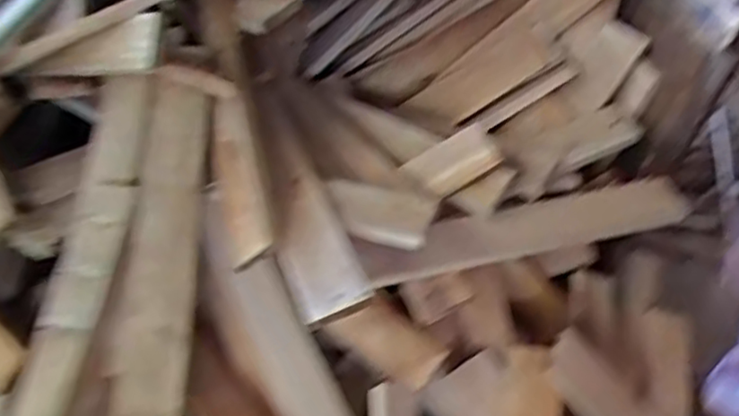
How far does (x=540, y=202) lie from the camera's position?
97.8 cm

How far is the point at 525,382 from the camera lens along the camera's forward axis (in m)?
0.932

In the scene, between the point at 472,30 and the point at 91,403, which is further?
the point at 472,30

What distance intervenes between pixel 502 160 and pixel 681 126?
0.905 feet

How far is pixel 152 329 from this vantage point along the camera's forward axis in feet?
2.861

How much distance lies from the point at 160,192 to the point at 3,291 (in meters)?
0.531

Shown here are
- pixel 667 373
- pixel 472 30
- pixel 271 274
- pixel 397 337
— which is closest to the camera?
pixel 271 274

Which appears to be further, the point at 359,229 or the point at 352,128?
the point at 352,128

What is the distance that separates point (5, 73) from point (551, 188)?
2.546 feet

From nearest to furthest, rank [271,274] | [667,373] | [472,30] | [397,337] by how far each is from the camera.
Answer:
1. [271,274]
2. [397,337]
3. [667,373]
4. [472,30]

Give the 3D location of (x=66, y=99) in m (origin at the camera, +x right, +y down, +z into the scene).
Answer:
(-0.489, -0.175, 1.094)

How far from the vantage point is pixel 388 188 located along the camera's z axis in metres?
0.941

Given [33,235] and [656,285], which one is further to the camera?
[656,285]

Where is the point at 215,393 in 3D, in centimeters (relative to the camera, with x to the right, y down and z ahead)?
(-19.5, 23.5, 86.0)

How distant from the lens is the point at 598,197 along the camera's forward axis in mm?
1001

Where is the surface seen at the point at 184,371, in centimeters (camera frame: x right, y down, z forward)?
(-24.0, 21.2, 87.6)

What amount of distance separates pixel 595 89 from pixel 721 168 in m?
0.783

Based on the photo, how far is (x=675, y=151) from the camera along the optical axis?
1005 millimetres

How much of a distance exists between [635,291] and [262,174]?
0.657m

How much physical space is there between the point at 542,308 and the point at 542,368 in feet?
0.482

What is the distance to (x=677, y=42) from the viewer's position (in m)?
1.040

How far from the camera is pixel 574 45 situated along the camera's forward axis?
3.574ft

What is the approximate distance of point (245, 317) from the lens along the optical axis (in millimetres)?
873
